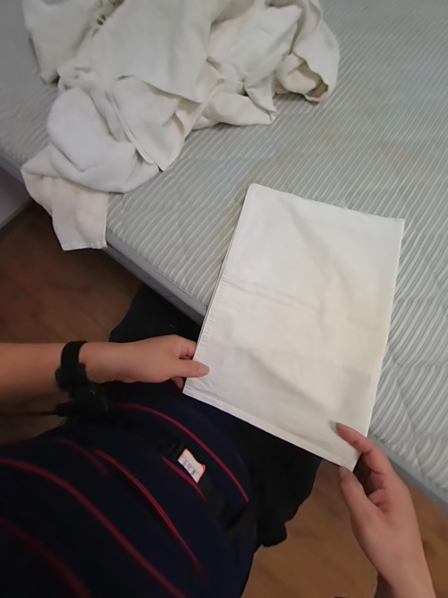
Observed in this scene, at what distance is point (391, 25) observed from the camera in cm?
64.4

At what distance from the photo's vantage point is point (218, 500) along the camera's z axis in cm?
33.5

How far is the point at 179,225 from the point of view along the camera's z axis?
45.8 cm

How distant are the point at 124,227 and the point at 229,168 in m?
0.234

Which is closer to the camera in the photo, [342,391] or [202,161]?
[342,391]

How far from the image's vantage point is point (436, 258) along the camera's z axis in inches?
17.03

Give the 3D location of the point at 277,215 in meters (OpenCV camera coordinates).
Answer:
(0.098, -0.152, 0.460)

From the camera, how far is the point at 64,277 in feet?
4.149

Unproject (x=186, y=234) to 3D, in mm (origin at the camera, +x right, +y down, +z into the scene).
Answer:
(-68, -115, 453)

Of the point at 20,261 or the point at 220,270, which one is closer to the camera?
the point at 220,270

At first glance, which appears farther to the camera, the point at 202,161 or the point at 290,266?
the point at 202,161

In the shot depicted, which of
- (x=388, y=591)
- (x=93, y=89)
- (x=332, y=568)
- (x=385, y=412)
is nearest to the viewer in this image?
(x=388, y=591)

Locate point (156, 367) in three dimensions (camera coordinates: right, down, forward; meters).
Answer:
(-0.099, 0.100, 0.371)

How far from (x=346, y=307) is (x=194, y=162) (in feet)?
1.287

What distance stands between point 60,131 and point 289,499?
0.782 metres

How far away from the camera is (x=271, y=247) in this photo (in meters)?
0.440

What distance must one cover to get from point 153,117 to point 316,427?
1.916ft

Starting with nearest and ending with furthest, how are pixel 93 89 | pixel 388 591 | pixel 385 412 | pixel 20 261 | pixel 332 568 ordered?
pixel 388 591 → pixel 385 412 → pixel 93 89 → pixel 332 568 → pixel 20 261

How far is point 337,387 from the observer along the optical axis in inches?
15.38

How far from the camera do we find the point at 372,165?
0.492 meters

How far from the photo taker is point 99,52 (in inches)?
17.91

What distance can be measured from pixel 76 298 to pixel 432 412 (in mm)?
1492

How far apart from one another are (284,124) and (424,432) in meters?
0.618
